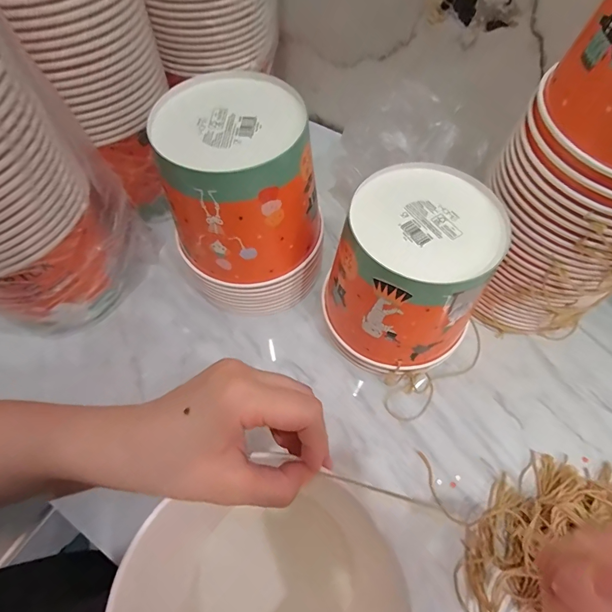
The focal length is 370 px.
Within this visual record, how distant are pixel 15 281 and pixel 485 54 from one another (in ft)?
1.745

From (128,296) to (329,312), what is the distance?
24.9 centimetres

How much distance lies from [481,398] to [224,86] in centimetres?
40.2

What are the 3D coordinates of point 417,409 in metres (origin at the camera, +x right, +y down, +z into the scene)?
(0.117, 0.108, 0.393)

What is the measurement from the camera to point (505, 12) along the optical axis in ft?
1.256

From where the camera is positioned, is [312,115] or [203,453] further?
[312,115]

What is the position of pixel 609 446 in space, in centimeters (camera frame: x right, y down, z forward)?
(30.5, 14.2, 37.6)

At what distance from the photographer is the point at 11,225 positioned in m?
0.297

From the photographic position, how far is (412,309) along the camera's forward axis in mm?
307

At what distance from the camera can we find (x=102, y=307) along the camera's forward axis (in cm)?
43.4

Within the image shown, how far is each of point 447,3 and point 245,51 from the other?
0.229m

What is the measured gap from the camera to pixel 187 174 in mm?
287

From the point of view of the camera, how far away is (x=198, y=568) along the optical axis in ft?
1.046

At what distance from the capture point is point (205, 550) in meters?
0.326

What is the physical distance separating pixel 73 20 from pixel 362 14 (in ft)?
1.534

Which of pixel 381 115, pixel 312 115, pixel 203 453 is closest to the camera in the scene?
pixel 203 453

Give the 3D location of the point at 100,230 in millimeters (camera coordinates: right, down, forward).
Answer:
(-200, -73, 365)

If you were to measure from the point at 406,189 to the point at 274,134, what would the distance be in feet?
0.408

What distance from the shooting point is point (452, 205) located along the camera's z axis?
32.7cm

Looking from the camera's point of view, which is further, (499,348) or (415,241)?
(499,348)

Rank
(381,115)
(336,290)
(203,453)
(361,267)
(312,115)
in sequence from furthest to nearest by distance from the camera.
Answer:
(312,115), (381,115), (336,290), (361,267), (203,453)

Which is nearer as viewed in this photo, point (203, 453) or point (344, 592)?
point (203, 453)

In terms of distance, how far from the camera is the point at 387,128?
41.6cm
